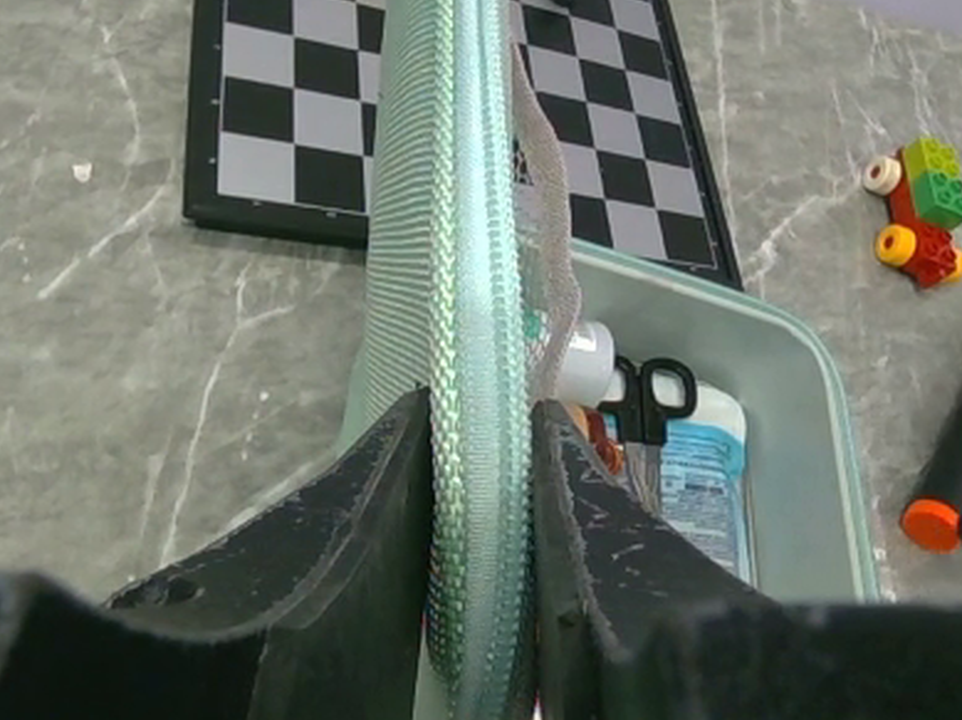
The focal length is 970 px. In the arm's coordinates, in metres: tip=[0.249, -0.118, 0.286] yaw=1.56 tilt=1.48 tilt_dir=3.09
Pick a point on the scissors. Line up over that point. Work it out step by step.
Scissors: at (659, 394)
Where the gripper would land: (174, 717)
Offset right in the picture ≈ 0.204 m
Offset up in the picture ≈ 0.172 m
Picture right, in the arm's axes = (cos(yaw), sin(yaw)) = (cos(1.56), sin(1.56)) = (0.011, 1.000)
Picture up, in the arm's axes = (-sin(yaw), cos(yaw)) = (-1.000, 0.011)
Move = offset right * picture right + offset up * picture up = 0.204 * (0.011, 1.000) + 0.172 * (-1.000, 0.011) = (-0.170, 0.206) m
Goal = tip + move = (0.249, -0.118) + (-0.170, 0.206) = (0.079, 0.088) m
Length of the move = sqrt((-0.170)^2 + 0.206^2) = 0.267 m
Already lined up (within 0.02 m)? 0.267 >= 0.02, so no
